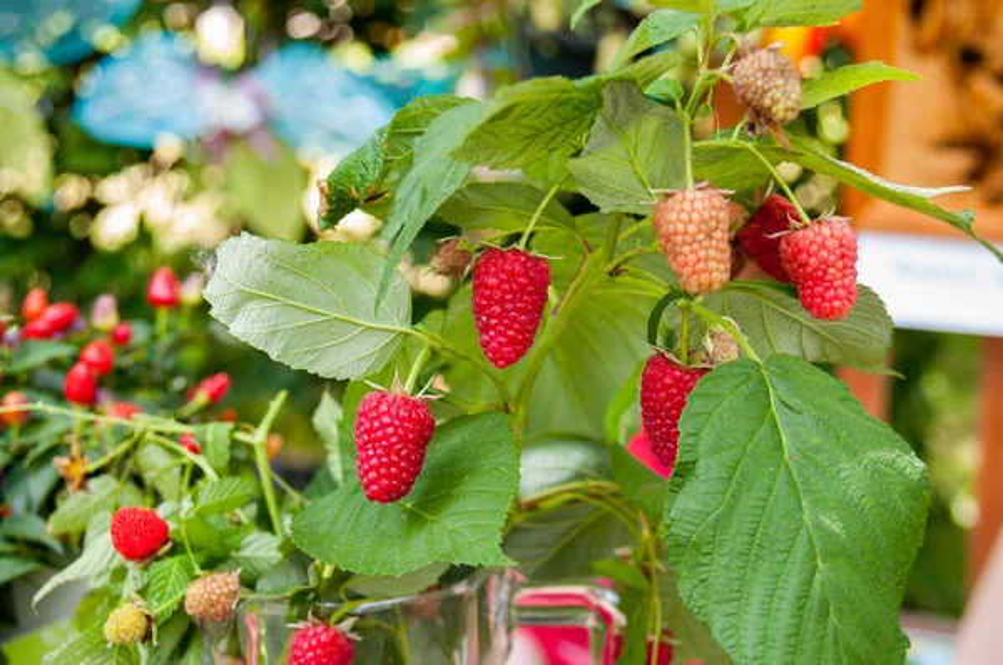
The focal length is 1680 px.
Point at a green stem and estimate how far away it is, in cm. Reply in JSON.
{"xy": [266, 465], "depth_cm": 50.5}
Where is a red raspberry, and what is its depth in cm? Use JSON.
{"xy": [509, 303], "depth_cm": 39.6}
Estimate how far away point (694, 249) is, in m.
0.361
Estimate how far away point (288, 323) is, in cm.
41.5
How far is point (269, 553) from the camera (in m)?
0.463
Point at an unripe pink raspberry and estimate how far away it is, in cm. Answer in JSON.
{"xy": [696, 238], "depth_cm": 36.1}
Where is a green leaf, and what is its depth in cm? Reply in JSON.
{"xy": [427, 512], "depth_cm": 41.0}
